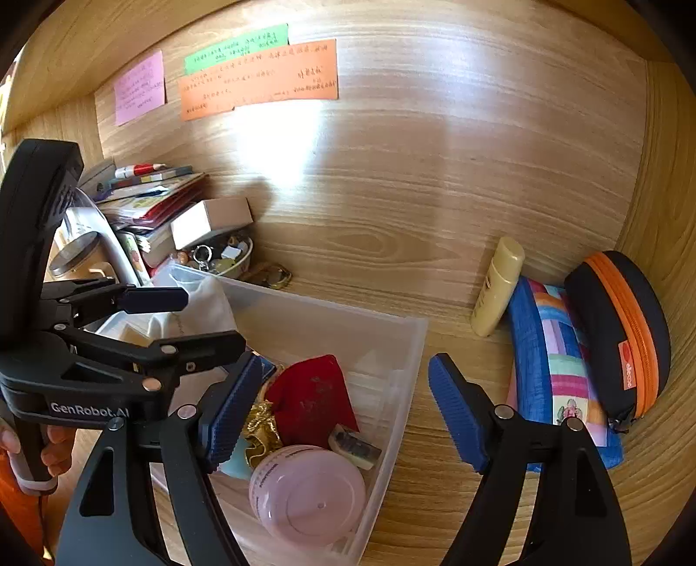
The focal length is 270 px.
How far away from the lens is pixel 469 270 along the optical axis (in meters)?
0.269

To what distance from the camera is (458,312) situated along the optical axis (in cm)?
28.6

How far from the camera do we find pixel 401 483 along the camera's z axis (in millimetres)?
153

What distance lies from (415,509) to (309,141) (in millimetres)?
327

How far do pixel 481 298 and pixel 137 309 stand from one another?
298 millimetres

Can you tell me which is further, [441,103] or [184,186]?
[184,186]

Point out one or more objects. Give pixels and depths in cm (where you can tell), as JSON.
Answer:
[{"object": "gold trinket", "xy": [260, 430], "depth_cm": 13.5}, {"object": "pink lidded jar", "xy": [309, 496], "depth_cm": 10.1}, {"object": "yellow bottle", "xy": [498, 287], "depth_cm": 21.4}, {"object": "black-and-orange zip case", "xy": [622, 335]}, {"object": "red pouch", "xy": [313, 396], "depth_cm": 16.4}, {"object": "patchwork pouch", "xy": [561, 370], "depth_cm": 14.2}]

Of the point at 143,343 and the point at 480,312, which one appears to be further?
the point at 480,312

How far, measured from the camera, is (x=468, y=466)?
0.515 feet

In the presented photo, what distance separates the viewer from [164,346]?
10.1 centimetres

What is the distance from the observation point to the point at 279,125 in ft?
0.763

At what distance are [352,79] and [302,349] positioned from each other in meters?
0.249

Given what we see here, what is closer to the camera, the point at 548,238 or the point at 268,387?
the point at 268,387

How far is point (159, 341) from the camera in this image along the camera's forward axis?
103 mm

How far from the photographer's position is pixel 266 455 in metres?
0.124

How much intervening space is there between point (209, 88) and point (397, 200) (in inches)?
9.93

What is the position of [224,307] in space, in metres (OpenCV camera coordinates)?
(-0.099, 0.014, 0.208)

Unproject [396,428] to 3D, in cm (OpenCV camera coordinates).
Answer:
(2.6, 6.8, 11.8)
